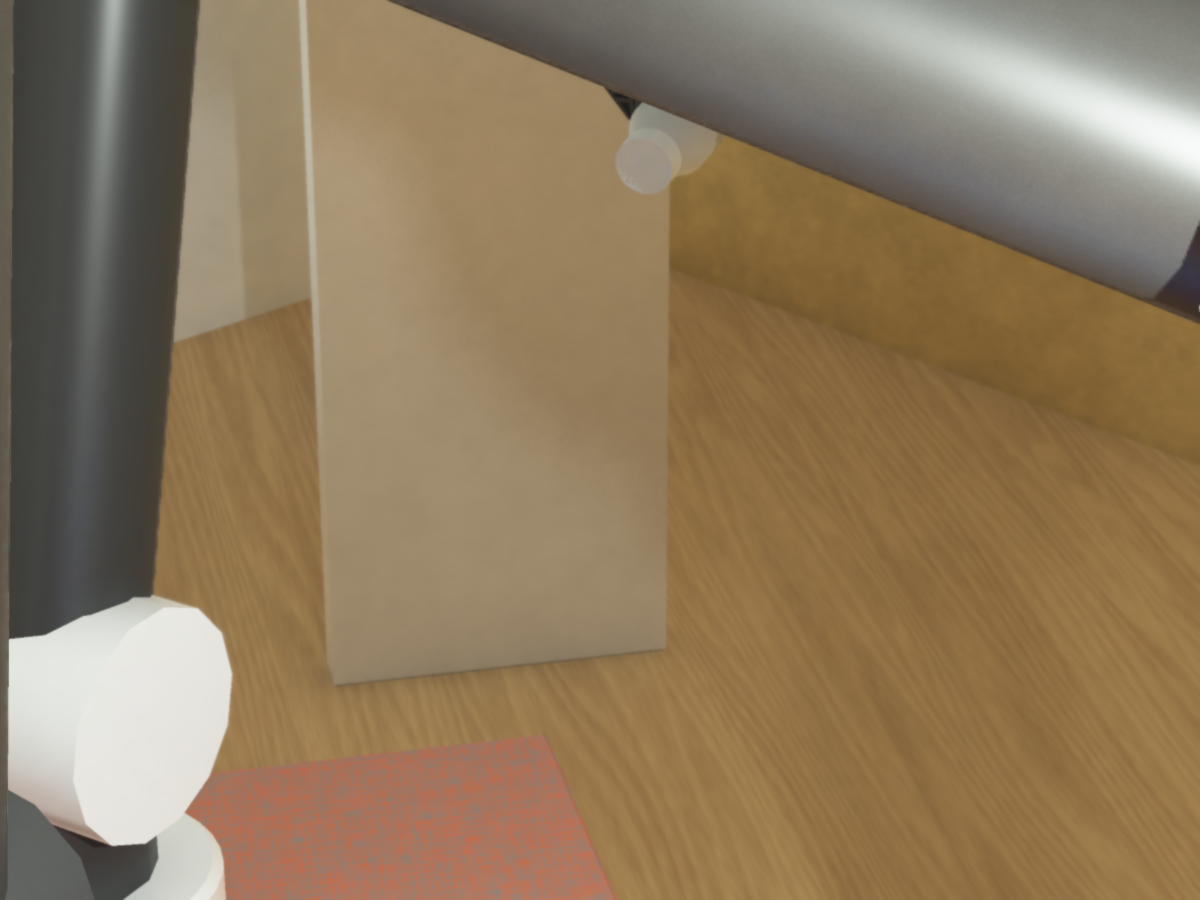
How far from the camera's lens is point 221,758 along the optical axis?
292.5 centimetres

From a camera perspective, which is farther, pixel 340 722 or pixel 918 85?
pixel 340 722

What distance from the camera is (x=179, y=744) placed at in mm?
1254

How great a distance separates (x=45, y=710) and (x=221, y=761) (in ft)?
5.685

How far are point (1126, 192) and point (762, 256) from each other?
3202mm

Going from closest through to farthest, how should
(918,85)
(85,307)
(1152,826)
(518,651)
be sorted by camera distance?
(918,85)
(85,307)
(1152,826)
(518,651)

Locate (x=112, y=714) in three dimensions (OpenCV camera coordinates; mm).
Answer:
(-186, 101, 1212)

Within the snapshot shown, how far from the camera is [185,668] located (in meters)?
1.246

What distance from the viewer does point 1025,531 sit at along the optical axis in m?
3.356

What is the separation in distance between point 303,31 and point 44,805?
1659mm

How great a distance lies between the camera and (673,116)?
1571 mm

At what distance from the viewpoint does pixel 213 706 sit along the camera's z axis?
1.269 metres

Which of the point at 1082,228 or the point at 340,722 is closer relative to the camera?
the point at 1082,228

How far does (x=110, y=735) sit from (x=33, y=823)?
23.1cm

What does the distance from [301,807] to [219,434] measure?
2.210 meters

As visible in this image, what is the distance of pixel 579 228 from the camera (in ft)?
9.541

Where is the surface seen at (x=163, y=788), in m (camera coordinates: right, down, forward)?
(-0.172, 0.133, 1.251)

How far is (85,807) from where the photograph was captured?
1.210 meters

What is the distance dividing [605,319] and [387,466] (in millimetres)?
245

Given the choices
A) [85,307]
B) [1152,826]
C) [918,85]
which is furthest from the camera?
[1152,826]

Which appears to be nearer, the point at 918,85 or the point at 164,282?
the point at 918,85

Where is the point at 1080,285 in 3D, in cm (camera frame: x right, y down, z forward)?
(53.9, -18.4, 355.7)

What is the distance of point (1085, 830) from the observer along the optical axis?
110.52 inches
